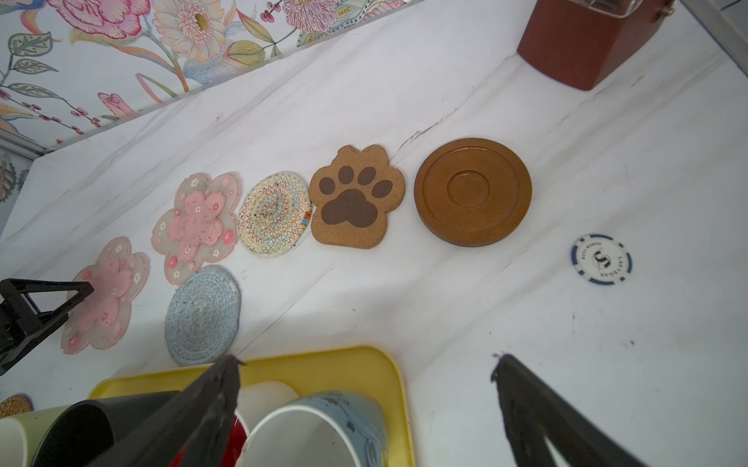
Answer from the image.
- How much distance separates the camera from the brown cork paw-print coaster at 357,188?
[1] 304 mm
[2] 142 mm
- 1
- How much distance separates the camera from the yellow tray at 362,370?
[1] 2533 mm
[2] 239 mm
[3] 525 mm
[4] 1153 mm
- 2
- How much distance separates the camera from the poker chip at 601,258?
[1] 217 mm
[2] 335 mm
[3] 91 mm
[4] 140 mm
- 1
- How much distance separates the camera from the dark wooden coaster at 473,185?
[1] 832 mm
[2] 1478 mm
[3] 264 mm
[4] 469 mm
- 3
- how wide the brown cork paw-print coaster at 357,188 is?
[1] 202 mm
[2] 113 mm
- 2
